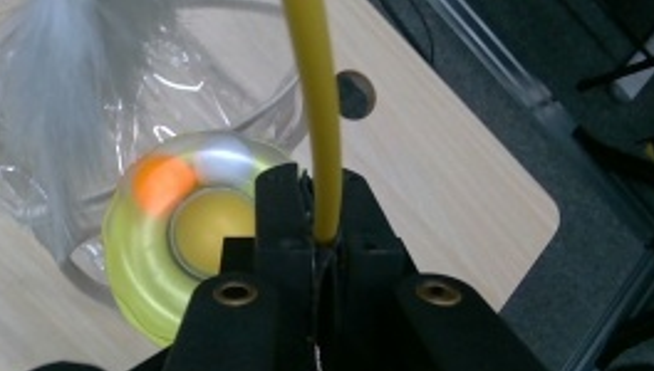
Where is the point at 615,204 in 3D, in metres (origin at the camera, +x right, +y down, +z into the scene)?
(0.735, 0.047, 1.486)

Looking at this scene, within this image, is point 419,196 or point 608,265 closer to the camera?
point 419,196

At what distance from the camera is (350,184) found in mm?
111

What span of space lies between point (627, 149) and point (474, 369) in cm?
166.4

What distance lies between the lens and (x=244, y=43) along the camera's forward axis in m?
0.488

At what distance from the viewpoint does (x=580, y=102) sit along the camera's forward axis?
1.492 metres

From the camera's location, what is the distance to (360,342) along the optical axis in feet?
0.273

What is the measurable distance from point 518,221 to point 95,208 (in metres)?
0.409

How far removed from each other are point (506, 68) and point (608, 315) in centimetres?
66.4

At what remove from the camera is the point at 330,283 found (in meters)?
0.087

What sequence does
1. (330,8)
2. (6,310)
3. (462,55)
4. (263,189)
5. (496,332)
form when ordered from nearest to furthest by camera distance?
(496,332) < (263,189) < (6,310) < (330,8) < (462,55)

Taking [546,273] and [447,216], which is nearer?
[447,216]

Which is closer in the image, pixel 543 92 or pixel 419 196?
pixel 419 196

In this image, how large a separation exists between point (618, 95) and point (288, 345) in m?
1.644

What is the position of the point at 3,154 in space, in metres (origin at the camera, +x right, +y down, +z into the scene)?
(-0.259, -0.025, 0.402)

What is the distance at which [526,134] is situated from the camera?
1418 mm

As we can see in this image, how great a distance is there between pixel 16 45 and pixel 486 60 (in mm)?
1205

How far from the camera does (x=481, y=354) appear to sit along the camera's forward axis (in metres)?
0.063

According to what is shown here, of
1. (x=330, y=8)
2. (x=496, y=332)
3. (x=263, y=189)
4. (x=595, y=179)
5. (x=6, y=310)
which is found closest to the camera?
(x=496, y=332)

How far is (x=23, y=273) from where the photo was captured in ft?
1.302

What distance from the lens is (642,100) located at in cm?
157.1

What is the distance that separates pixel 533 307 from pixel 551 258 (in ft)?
0.430

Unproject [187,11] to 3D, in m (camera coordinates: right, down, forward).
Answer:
(-0.127, -0.158, 0.473)
